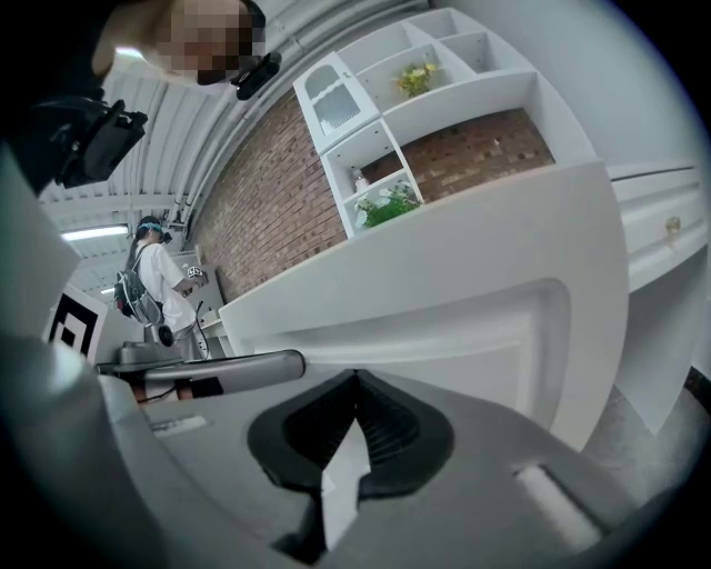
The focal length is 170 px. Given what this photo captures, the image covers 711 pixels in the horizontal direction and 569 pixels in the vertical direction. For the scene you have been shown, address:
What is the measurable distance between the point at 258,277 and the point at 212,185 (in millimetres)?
1670

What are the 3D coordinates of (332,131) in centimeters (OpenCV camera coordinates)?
(-9.9, -62.9, 54.3)

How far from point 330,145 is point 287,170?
729mm

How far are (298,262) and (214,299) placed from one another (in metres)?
1.48

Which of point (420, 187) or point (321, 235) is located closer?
point (420, 187)

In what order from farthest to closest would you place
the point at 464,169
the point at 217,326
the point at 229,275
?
the point at 229,275
the point at 217,326
the point at 464,169

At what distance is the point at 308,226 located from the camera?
108.6 centimetres

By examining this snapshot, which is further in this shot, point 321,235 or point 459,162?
point 321,235

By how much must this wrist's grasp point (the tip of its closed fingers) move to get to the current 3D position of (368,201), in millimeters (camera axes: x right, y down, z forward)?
(38, -281, 323)

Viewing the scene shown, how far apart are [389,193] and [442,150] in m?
0.58

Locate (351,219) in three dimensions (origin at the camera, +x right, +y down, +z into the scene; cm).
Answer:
(-2.1, -25.8, 63.2)

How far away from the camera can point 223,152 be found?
1.33 m

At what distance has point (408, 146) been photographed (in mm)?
710

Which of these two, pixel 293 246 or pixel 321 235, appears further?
pixel 293 246

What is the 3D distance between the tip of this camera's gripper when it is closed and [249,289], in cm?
183.2

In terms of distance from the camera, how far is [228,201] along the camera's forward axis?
4.948 feet

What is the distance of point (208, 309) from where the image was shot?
1614 millimetres

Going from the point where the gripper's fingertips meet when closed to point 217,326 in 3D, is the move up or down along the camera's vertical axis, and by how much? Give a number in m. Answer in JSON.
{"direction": "down", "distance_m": 0.186}

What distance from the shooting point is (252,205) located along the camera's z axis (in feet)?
4.32

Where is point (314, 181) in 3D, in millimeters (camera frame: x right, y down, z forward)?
(-279, -689, 997)

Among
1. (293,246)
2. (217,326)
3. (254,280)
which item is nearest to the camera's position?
(217,326)

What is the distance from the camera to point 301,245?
1142 mm

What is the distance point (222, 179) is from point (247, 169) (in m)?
0.62

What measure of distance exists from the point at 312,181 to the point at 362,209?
0.81m

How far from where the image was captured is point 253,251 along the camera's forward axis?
141.5 cm

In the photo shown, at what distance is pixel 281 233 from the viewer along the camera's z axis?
1.21m

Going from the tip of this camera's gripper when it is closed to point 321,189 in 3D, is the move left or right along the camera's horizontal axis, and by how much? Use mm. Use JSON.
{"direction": "left", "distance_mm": 222}
